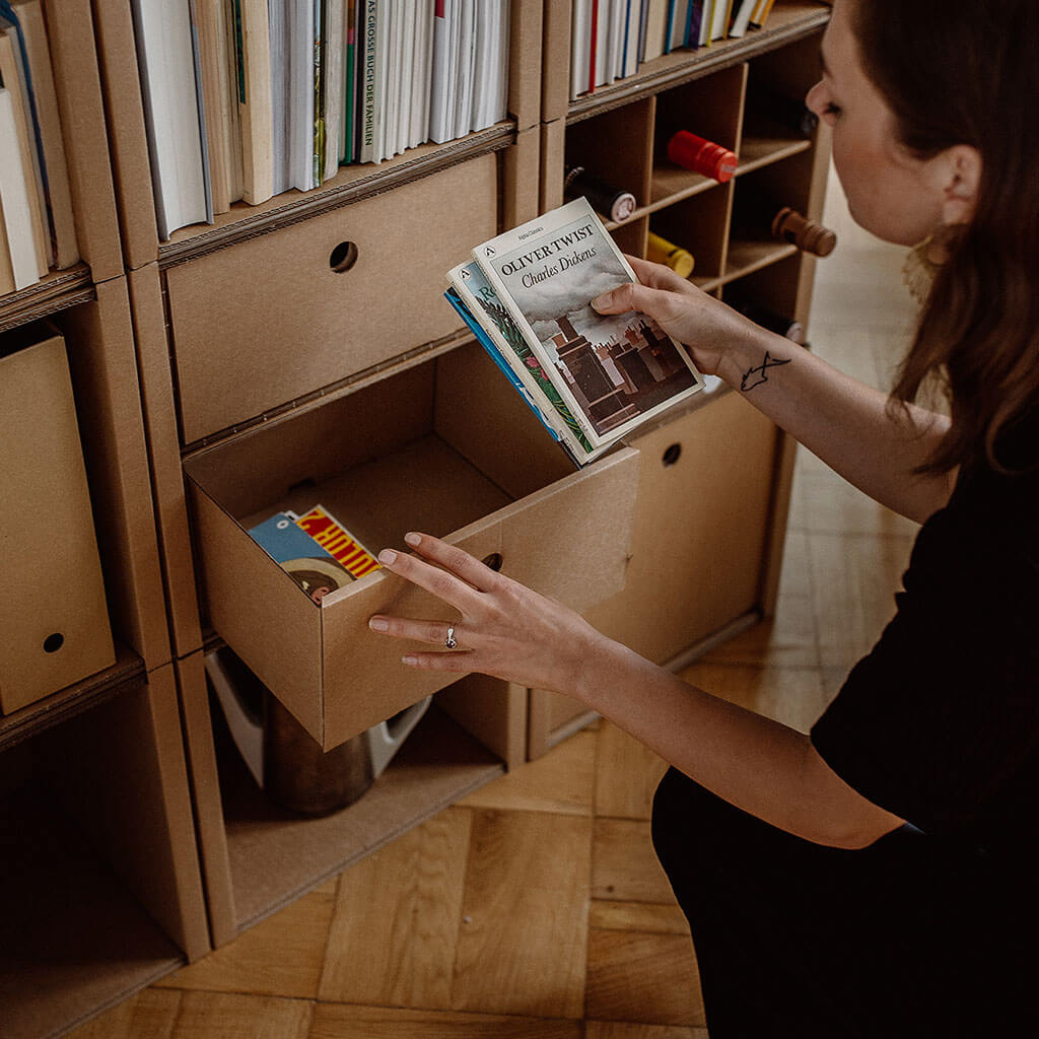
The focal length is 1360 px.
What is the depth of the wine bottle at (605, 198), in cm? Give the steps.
Edge pixels: (564, 178), (634, 213)
Physical size ≈ 8.3 cm
Apparent size = √((634 - 564)² + (213 - 178)²) = 78 px
Distance = focal length × physical size / apparent size = 1360 × 8.3 / 78 = 144.7 cm
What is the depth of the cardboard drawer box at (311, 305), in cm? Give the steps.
Edge pixels: (174, 349), (496, 233)
Physical size ≈ 31.1 cm
Apparent size = √((496 - 174)² + (349 - 233)²) = 342 px
Distance = focal length × physical size / apparent size = 1360 × 31.1 / 342 = 123.7 cm
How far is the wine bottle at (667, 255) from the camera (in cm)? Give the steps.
Edge pixels: (646, 243), (694, 269)
Physical size ≈ 6.3 cm
Apparent size = √((694 - 646)² + (269 - 243)²) = 55 px
Distance = focal length × physical size / apparent size = 1360 × 6.3 / 55 = 155.8 cm
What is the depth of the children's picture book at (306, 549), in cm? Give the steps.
Edge pixels: (249, 531), (379, 567)
Physical size ≈ 14.0 cm
Apparent size = √((379 - 249)² + (567 - 531)²) = 135 px
Distance = focal length × physical size / apparent size = 1360 × 14.0 / 135 = 141.0 cm
